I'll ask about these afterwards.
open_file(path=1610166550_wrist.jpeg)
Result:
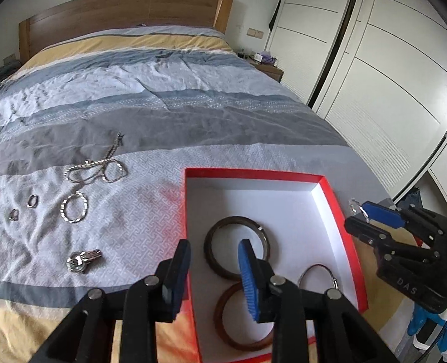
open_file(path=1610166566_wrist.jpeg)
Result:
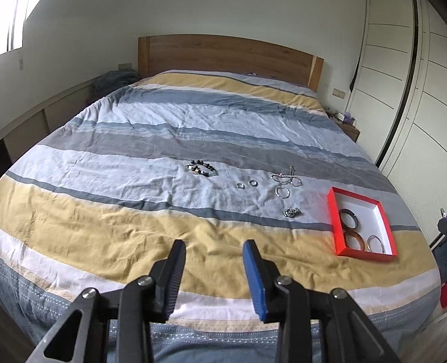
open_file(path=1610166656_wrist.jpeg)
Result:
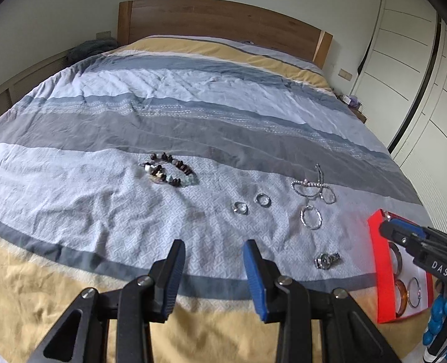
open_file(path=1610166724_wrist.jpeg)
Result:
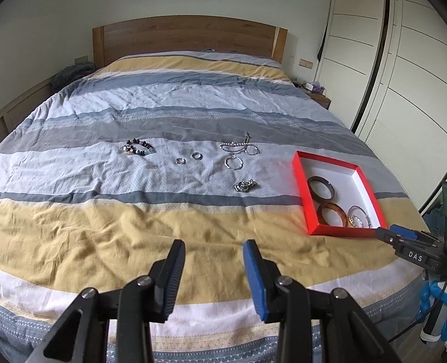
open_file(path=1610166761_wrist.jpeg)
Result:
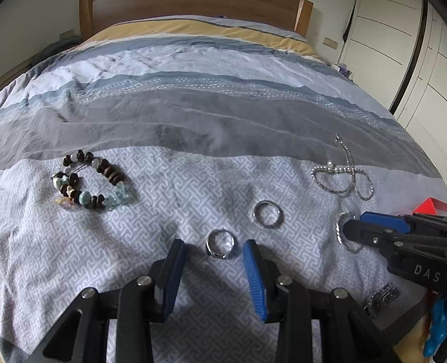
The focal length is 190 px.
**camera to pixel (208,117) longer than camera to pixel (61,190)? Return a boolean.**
True

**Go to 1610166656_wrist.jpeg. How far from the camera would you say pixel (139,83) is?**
0.532 m

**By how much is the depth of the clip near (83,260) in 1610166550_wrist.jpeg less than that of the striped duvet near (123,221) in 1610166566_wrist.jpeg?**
0.207 m

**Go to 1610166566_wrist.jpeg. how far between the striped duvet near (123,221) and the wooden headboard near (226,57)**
1.772 m

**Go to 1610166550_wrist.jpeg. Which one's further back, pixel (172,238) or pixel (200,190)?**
Pixel (200,190)

